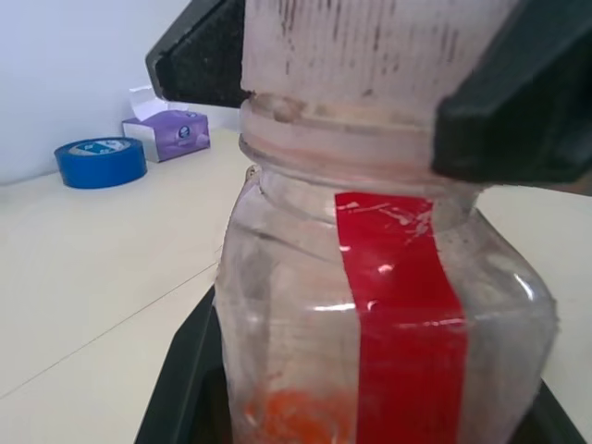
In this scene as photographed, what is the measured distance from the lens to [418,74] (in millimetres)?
64

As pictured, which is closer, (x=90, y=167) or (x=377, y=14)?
(x=377, y=14)

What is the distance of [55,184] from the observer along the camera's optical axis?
0.521 meters

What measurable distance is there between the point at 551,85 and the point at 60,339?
30.7cm

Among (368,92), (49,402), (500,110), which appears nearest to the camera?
(500,110)

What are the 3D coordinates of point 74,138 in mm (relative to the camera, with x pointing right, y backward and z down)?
(-352, -572, -137)

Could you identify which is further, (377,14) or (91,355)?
(91,355)

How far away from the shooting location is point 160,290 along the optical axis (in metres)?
0.306

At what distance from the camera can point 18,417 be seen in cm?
20.5

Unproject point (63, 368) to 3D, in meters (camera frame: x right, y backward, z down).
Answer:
(-0.151, -0.234, 0.094)

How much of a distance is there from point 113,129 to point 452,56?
0.664 meters

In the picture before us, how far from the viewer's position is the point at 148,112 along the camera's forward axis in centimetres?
61.7

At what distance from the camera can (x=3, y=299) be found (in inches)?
11.61

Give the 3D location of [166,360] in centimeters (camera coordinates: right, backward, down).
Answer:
(-2.2, -6.3, 2.4)

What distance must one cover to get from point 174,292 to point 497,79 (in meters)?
0.297

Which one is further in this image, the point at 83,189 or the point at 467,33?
the point at 83,189

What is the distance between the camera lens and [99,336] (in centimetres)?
26.0

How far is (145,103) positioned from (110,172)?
16.9 centimetres

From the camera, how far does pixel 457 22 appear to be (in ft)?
0.195

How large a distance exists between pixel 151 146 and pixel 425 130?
599 millimetres

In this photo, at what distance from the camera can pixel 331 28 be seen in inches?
2.56

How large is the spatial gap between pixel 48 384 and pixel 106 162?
1.162 feet

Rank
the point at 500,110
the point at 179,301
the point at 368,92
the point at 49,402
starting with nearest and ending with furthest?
the point at 500,110 → the point at 368,92 → the point at 49,402 → the point at 179,301
